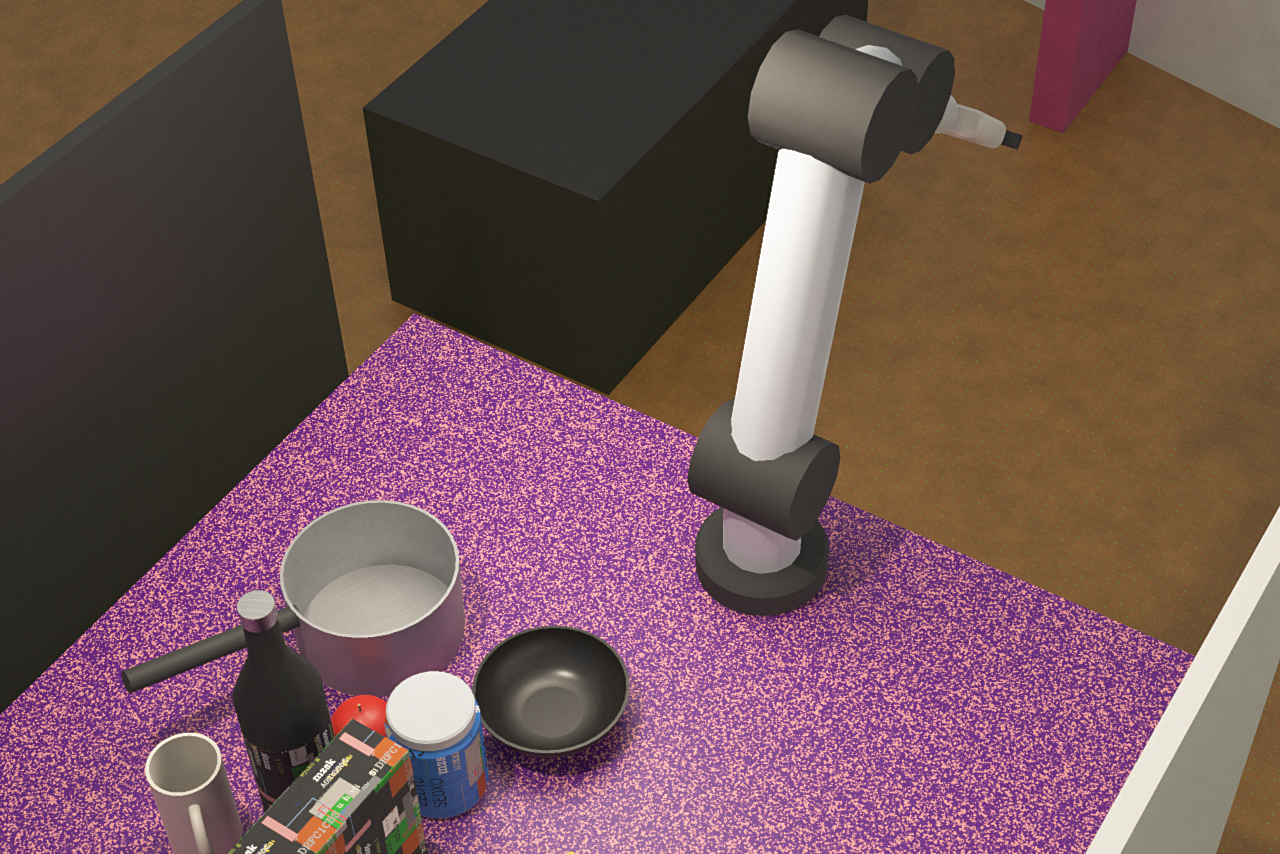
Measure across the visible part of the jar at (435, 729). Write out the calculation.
Physical size ≈ 13.5 cm
Edges: (412, 676), (470, 807)
Apparent size = √((470 − 412)² + (807 − 676)²) = 143 px
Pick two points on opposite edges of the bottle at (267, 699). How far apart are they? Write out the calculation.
Physical size ≈ 7.5 cm
Edges: (235, 708), (322, 684)
Apparent size = √((322 − 235)² + (708 − 684)²) = 90 px
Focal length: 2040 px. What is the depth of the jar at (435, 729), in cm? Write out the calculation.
Distance from the camera = focal length × physical size ÷ apparent size = 2040 × 13.5 ÷ 143 = 192.6 cm
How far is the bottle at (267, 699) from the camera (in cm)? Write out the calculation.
Distance from the camera = focal length × physical size ÷ apparent size = 2040 × 7.5 ÷ 90 = 170.0 cm
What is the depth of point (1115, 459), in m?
3.256
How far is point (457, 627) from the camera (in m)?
1.963
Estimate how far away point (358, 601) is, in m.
2.024
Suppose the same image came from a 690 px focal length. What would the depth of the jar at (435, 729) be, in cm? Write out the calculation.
Distance from the camera = focal length × physical size ÷ apparent size = 690 × 13.5 ÷ 143 = 65.1 cm
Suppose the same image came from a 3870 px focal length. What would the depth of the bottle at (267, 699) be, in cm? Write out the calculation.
Distance from the camera = focal length × physical size ÷ apparent size = 3870 × 7.5 ÷ 90 = 322.5 cm
